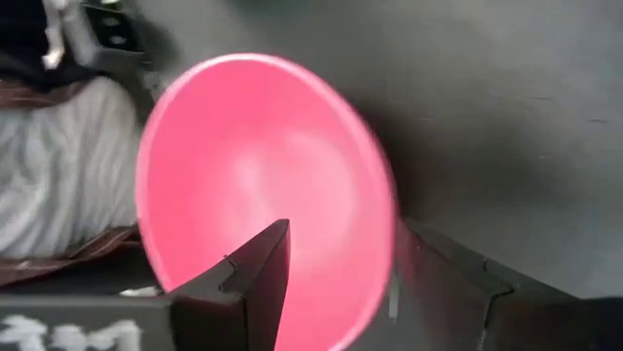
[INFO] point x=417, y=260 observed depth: 0.09 m.
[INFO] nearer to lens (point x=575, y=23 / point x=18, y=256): Point x=575, y=23.
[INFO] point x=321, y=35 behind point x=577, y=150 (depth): 0.08 m.
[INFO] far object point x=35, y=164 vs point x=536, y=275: Point x=35, y=164.
